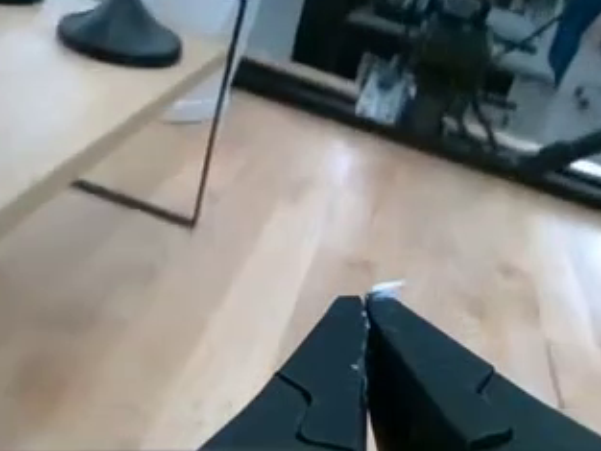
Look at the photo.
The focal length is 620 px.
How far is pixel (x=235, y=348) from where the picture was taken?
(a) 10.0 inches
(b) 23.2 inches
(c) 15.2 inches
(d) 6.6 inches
c
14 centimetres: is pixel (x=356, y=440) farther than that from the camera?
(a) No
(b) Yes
a
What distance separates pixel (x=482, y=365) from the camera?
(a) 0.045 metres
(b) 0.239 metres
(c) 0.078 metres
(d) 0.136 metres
c
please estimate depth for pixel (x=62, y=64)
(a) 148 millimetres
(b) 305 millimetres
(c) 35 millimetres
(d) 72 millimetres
b
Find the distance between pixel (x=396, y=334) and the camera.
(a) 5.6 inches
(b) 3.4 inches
b
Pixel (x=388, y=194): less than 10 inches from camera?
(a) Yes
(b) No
b
